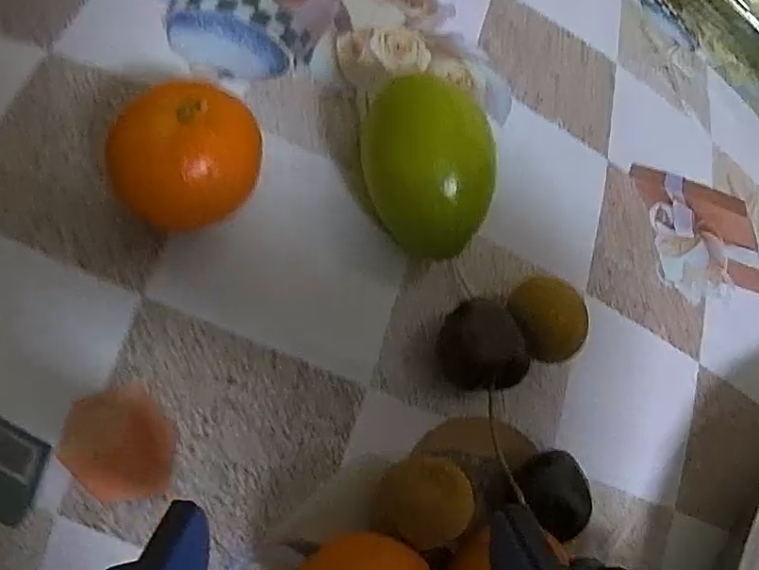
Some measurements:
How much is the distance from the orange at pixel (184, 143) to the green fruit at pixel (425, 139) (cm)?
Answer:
Approximately 6.1 centimetres.
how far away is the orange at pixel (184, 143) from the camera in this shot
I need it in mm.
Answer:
That's 122 millimetres.
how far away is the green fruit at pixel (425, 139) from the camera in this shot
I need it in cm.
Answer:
The camera is 14.1 centimetres from the green fruit at pixel (425, 139).
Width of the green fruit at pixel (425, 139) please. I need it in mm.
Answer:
It measures about 36 millimetres.
